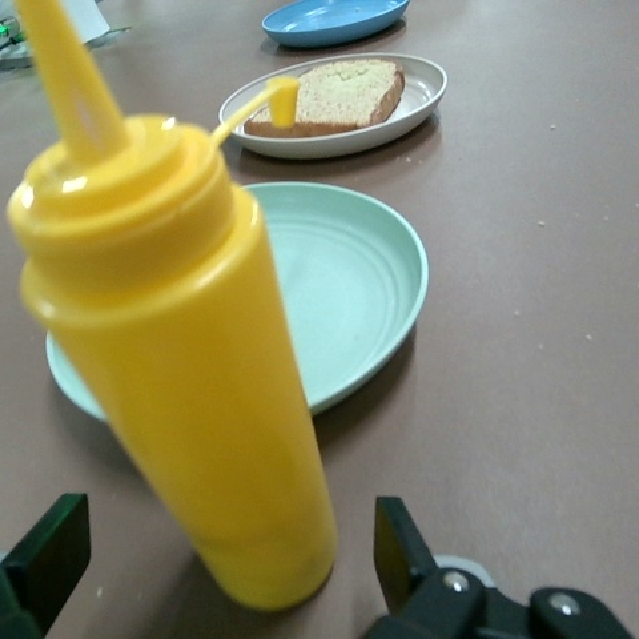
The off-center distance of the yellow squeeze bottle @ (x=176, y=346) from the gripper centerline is 0.006m left.
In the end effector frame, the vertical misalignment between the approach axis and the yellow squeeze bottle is 0.064m up.
